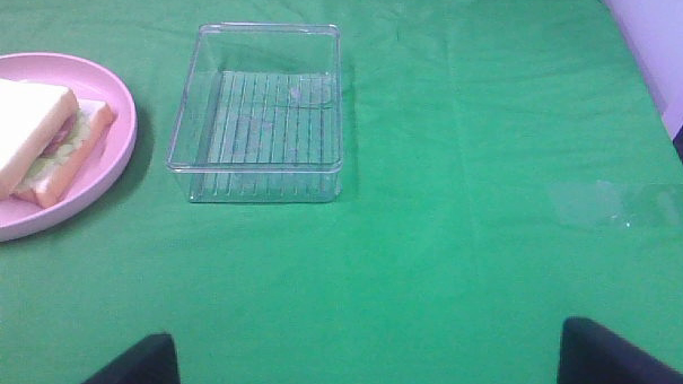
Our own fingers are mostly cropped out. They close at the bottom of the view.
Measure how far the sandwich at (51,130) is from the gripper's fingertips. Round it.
0.42 meters
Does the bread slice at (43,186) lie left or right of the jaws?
Left
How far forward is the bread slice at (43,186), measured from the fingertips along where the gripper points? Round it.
0.31 meters
